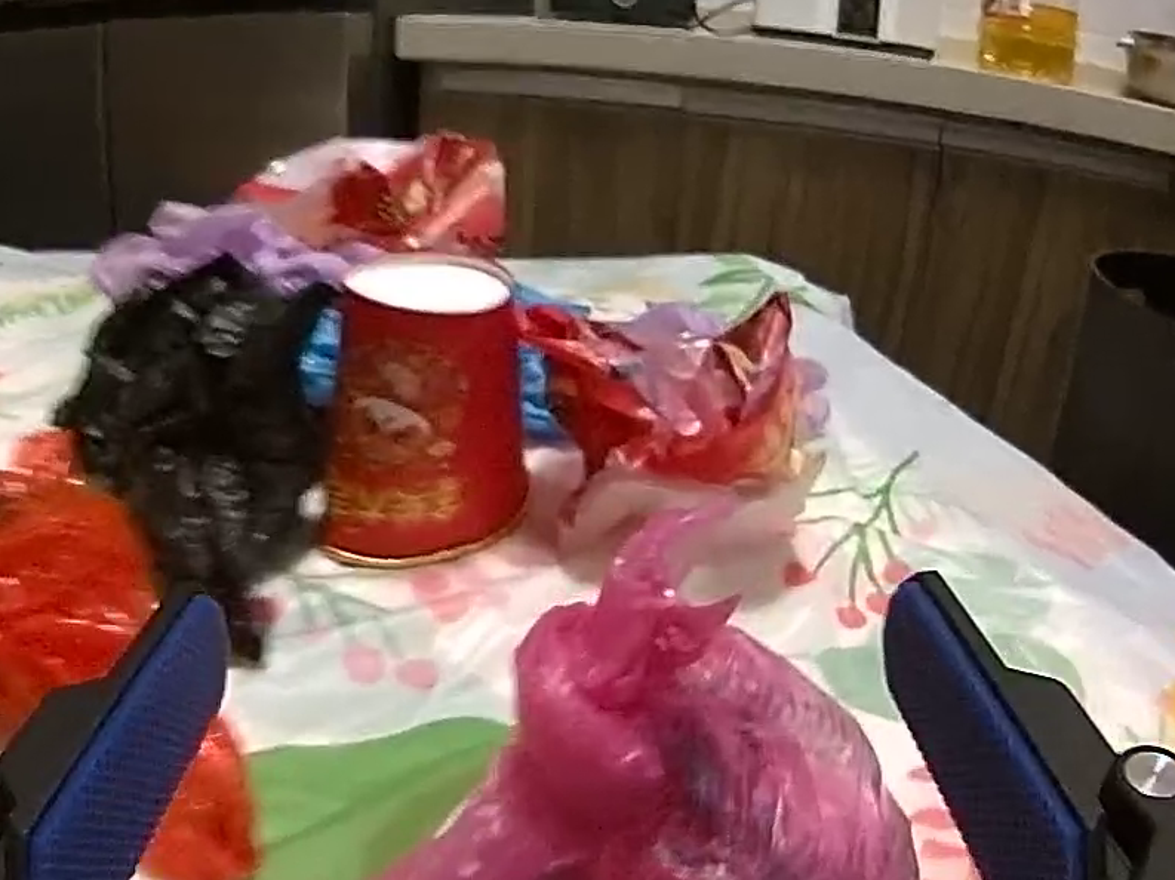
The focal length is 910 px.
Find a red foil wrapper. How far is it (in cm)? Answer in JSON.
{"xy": [686, 397], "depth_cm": 25.7}
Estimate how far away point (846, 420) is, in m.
0.40
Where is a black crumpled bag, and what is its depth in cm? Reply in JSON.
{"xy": [205, 434], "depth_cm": 24.1}
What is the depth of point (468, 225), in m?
0.40
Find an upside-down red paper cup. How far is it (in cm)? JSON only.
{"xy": [423, 434], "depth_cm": 26.1}
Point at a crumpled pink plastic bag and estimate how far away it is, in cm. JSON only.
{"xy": [642, 871], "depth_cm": 14.3}
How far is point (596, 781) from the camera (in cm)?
14.0
